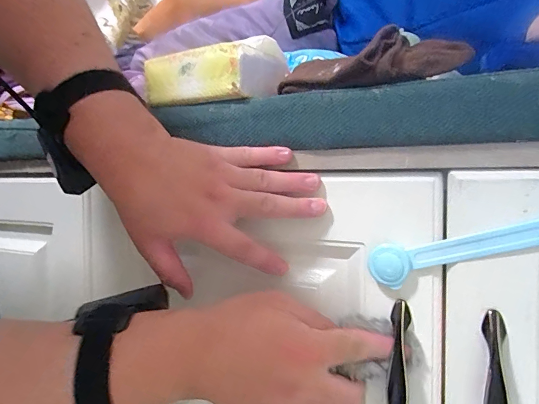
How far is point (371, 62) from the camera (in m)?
0.29
